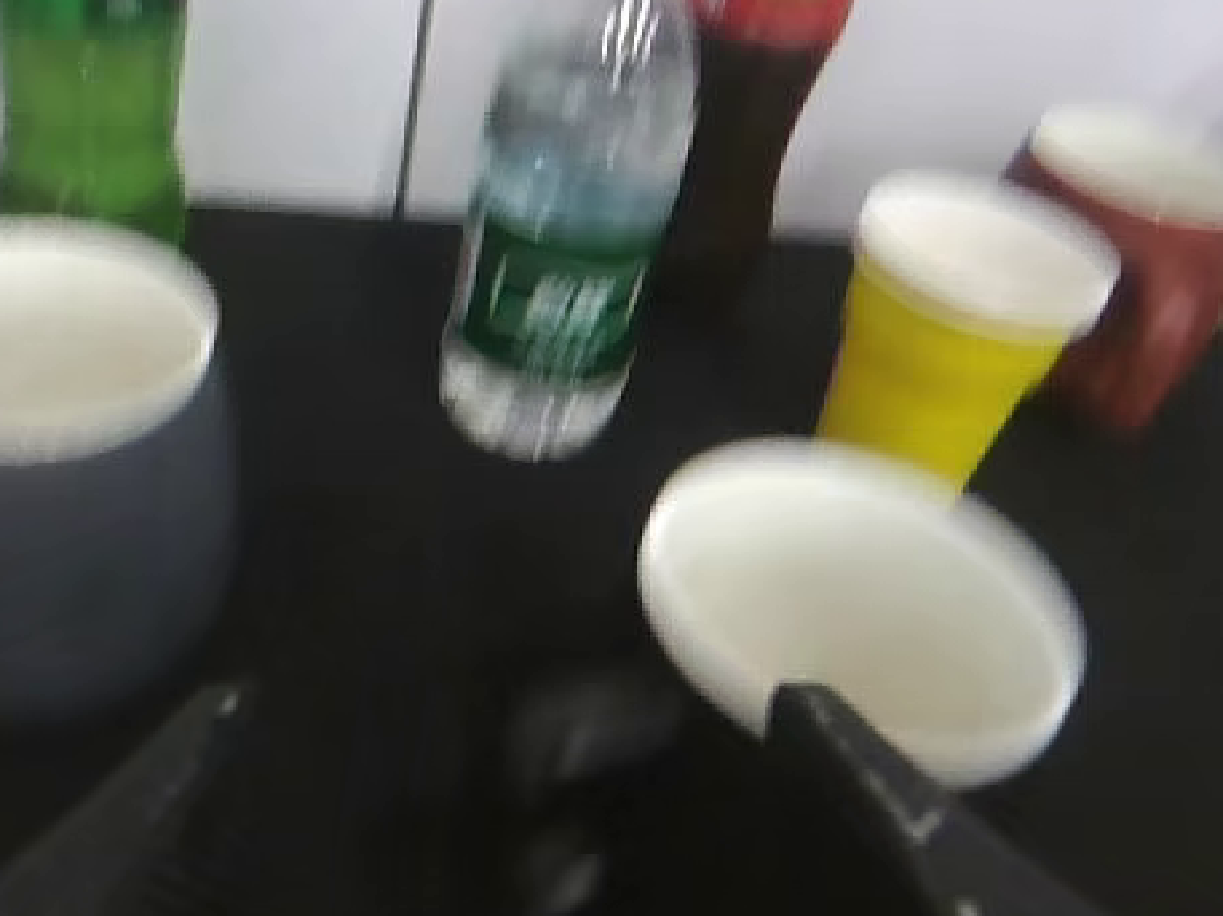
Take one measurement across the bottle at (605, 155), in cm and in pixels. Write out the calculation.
Physical span ≈ 5.4 cm
Edge pixels: (488, 126), (678, 173)
Apparent span = sqrt((678 - 488)^2 + (173 - 126)^2) = 196 px
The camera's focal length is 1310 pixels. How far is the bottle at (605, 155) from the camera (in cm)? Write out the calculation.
Depth = focal length * physical span / apparent span = 1310 * 5.4 / 196 = 36.1 cm
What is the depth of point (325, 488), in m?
0.372
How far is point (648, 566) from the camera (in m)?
0.247
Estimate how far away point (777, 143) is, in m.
0.451
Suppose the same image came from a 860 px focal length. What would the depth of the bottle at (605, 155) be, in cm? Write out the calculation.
Depth = focal length * physical span / apparent span = 860 * 5.4 / 196 = 23.7 cm
